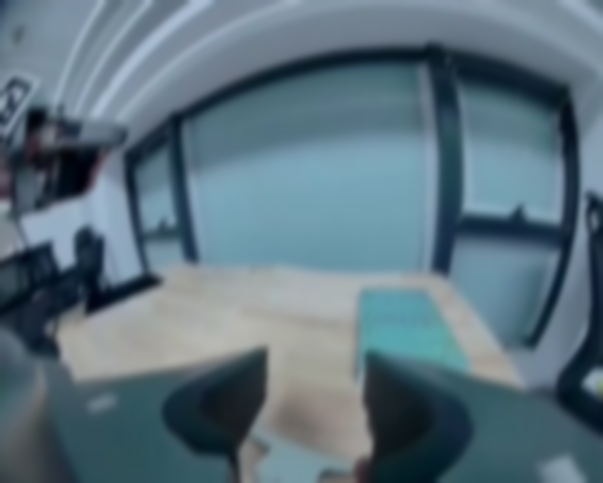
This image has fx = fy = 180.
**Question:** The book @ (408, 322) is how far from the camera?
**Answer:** 10.8in from the camera.

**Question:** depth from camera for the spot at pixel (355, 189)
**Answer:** Roughly 34.5in from the viewpoint.

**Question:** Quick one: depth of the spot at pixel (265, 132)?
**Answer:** Around 38.0in.

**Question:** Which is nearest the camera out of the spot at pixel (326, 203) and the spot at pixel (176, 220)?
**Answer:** The spot at pixel (326, 203) is closer to the camera.

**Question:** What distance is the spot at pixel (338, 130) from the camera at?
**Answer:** 33.1in, roughly.

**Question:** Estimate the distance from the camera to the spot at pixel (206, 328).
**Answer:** About 14.4in.

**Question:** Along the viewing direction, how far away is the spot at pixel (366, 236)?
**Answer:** It's roughly 35.6in from the lens.

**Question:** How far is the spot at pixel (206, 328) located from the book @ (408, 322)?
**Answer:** About 16.8in, straight-line.

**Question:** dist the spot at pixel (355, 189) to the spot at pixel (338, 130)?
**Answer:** roughly 12.3in

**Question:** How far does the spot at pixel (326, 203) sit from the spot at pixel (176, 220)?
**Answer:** I'd say 43.2in.

